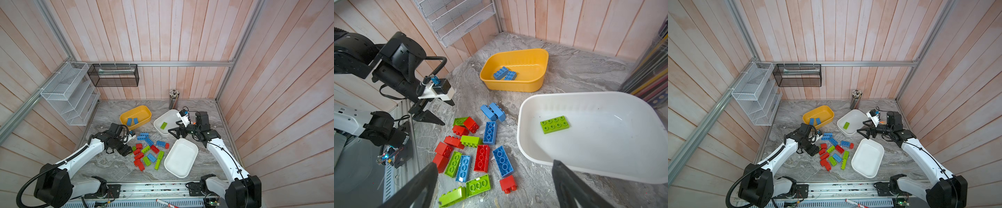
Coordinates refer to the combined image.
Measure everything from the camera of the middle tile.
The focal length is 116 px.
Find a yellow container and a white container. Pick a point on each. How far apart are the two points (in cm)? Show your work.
Yellow container: pixel (524, 59), depth ≈ 47.9 cm
White container: pixel (605, 143), depth ≈ 25.8 cm
Difference in the image plane ≈ 28.0 cm
Depth difference = 47.9 - 25.8 = 22.1 cm
Total distance = sqrt(difference in the image plane^2 + depth difference^2) = sqrt(28.0^2 + 22.1^2) = 35.7 cm
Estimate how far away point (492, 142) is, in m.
0.347
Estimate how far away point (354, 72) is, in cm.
24.2
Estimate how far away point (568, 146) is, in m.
0.278
